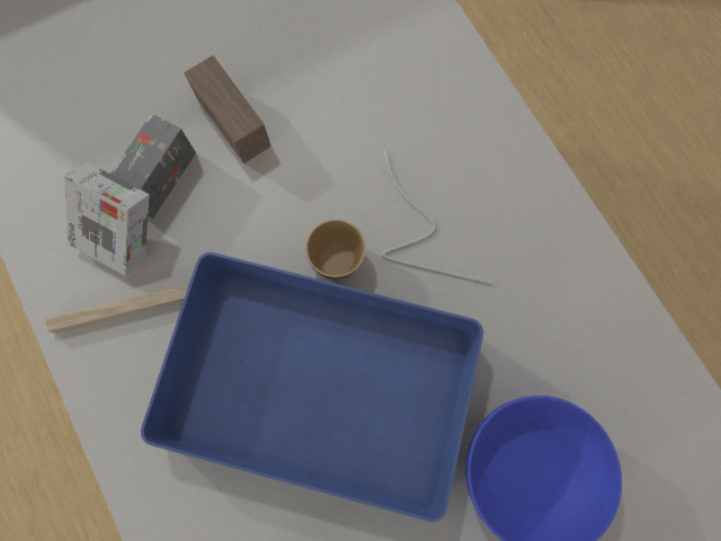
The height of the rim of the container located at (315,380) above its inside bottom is 3 inches.
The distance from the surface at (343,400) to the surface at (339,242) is 7 inches.
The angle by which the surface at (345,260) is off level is 1°.
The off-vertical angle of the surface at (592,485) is 35°.
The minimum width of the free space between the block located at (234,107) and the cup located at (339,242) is 5 inches.
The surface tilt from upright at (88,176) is 53°.
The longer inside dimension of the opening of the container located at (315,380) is 12 inches.
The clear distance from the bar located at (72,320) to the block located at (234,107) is 7 inches.
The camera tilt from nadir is 13°.
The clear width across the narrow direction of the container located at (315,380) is 8 inches.
